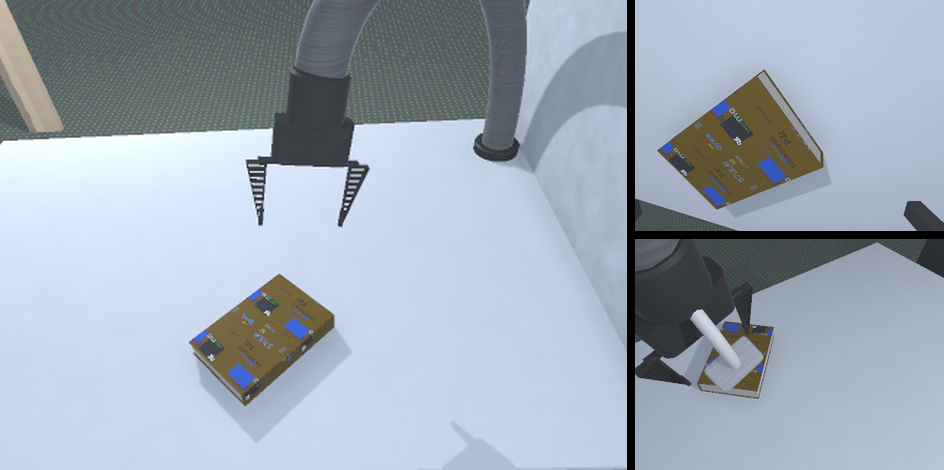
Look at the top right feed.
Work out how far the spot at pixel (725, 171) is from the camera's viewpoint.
Approximately 23.5 cm
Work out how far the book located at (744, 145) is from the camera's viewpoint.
Approximately 21.4 cm
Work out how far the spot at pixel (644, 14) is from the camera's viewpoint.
Approximately 19.8 cm
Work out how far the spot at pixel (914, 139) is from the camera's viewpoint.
Approximately 21.7 cm
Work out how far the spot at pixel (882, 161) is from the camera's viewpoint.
Approximately 23.3 cm
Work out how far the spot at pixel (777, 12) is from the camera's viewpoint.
Approximately 18.4 cm
